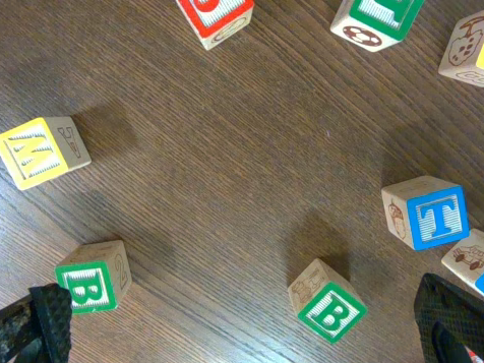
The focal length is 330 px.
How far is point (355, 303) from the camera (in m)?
0.185
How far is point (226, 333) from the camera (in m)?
0.223
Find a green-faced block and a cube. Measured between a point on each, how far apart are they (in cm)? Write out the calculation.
Green-faced block: at (328, 306), depth ≈ 18.6 cm
Cube: at (42, 148), depth ≈ 16.8 cm
Difference across the image ≈ 17.5 cm
Depth difference = 18.6 - 16.8 = 1.8 cm
Distance = sqrt(difference across the image^2 + depth difference^2) = sqrt(17.5^2 + 1.8^2) = 17.6 cm
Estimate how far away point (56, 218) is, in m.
0.207
